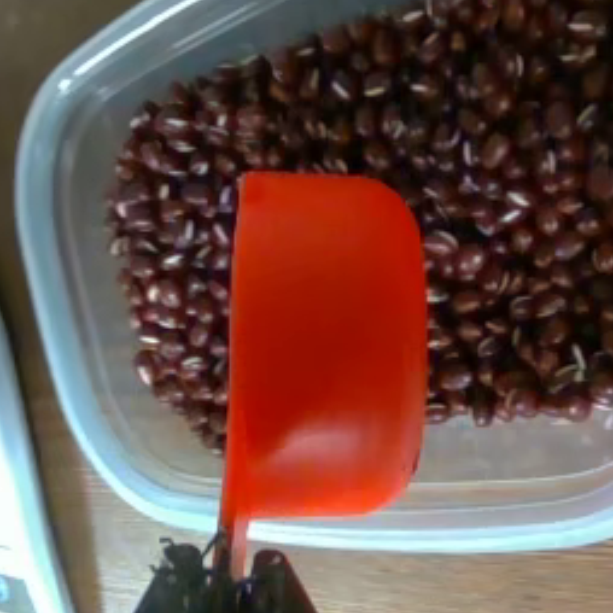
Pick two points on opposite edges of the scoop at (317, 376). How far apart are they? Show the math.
Physical span ≈ 2.6 cm
Edge pixels: (230, 372), (425, 382)
Span in pixels = √((425 − 230)² + (382 − 372)²) = 195 px
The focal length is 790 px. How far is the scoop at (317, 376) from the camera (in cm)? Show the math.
Distance from the camera = focal length × physical span / span in pixels = 790 × 2.6 / 195 = 10.5 cm
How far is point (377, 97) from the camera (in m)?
0.17
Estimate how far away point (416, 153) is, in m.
0.17
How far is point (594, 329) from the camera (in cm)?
15.8
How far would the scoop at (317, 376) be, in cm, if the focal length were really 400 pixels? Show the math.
Distance from the camera = focal length × physical span / span in pixels = 400 × 2.6 / 195 = 5.3 cm
